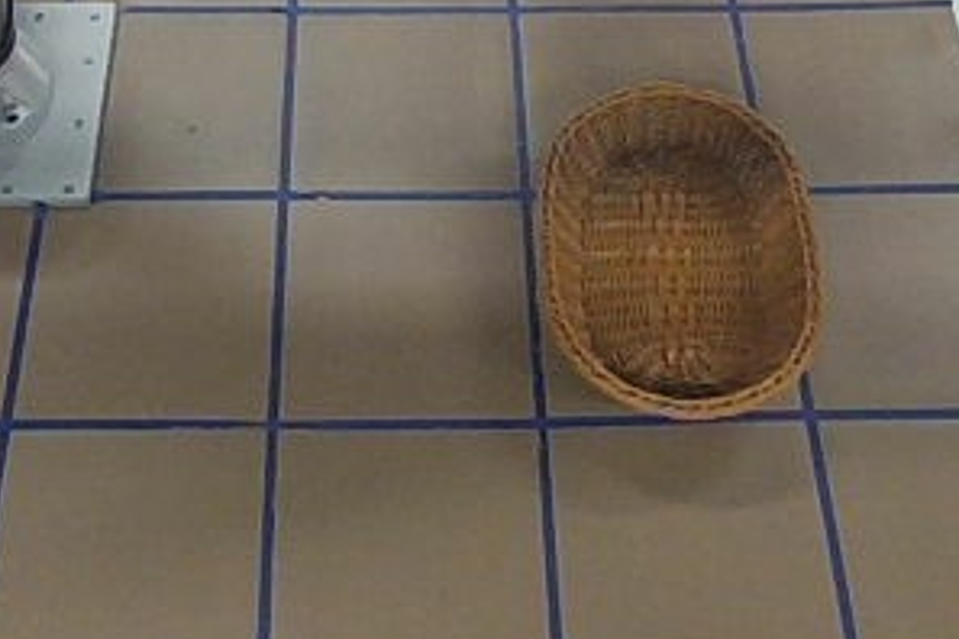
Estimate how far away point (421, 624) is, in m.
0.98
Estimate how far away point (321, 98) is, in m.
1.24
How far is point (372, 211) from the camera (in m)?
1.17
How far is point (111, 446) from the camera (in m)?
1.05
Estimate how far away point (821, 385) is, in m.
1.07
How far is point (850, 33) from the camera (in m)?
1.27
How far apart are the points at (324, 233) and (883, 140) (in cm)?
57.3
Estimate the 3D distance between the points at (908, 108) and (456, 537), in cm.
65.3
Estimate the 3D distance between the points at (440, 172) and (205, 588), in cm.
46.0
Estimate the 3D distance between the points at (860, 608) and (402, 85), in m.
0.66
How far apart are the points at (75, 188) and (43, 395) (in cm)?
21.6
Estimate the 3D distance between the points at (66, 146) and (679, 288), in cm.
61.7
